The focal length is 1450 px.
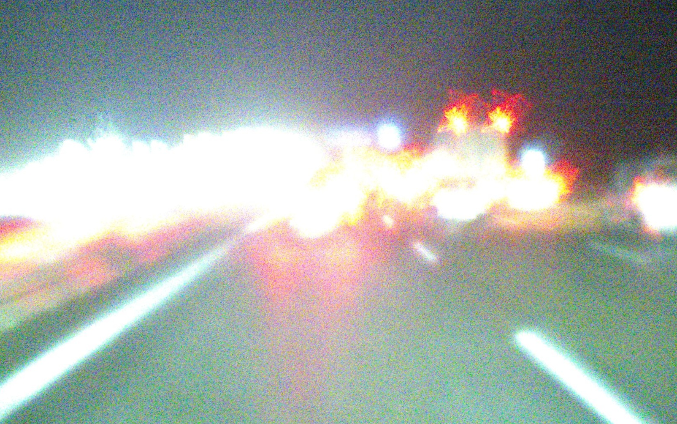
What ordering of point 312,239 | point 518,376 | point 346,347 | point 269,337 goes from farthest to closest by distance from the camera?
point 312,239, point 269,337, point 346,347, point 518,376

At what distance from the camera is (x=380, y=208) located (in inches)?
1150

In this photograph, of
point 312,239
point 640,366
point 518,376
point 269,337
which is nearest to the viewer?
point 518,376

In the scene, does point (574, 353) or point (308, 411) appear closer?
point (308, 411)

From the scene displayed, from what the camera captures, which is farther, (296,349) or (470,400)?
(296,349)

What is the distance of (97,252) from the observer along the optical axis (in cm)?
2912

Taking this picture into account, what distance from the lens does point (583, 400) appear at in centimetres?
1021

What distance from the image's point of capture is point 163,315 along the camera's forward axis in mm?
15837

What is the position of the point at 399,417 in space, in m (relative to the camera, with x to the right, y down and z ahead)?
(0.40, 1.33, 9.43)

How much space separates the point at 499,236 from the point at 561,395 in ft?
98.0

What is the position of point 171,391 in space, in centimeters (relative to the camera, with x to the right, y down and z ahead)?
(-119, 126, 1028)

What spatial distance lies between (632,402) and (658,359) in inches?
105

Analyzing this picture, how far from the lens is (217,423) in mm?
8951

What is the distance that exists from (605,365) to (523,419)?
9.48ft

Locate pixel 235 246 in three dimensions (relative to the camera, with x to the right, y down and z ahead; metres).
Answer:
(-2.06, 0.69, 28.95)

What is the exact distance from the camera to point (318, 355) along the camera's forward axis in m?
12.4

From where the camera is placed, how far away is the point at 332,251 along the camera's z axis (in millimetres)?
29143

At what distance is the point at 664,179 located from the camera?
3002cm

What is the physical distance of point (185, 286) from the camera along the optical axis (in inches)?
767

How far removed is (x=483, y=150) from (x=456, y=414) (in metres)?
64.3

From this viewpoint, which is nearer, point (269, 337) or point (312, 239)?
point (269, 337)

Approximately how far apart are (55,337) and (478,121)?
60.6 metres

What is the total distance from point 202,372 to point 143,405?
64.5 inches
